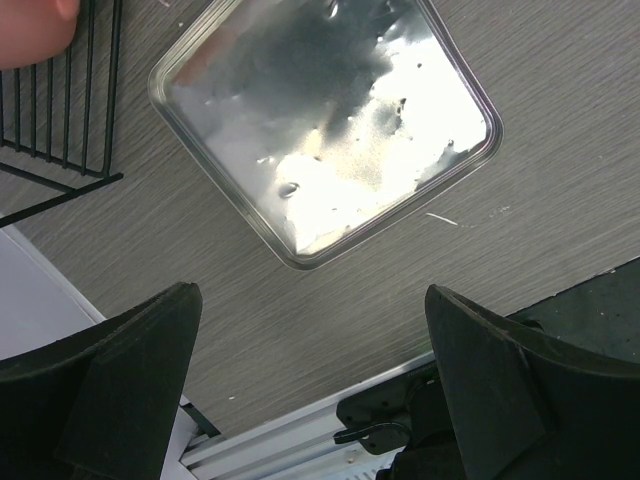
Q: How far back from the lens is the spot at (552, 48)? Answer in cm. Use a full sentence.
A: In camera coordinates, the spot at (552, 48) has a depth of 23.5 centimeters.
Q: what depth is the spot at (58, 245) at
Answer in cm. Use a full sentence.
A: The estimated depth of the spot at (58, 245) from the camera is 35.6 centimeters.
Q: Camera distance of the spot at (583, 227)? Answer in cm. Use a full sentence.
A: From the viewpoint of this photo, the spot at (583, 227) is 27.6 centimeters away.
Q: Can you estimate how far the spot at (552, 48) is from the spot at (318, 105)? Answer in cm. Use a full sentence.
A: The distance separating the spot at (318, 105) and the spot at (552, 48) is roughly 14.8 centimeters.
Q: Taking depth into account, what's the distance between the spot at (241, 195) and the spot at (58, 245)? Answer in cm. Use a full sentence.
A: The segment joining the spot at (241, 195) and the spot at (58, 245) has a length of 18.9 centimeters.
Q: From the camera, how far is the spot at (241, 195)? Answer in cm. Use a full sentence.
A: Measured from the camera, the spot at (241, 195) is 30.6 centimeters away.
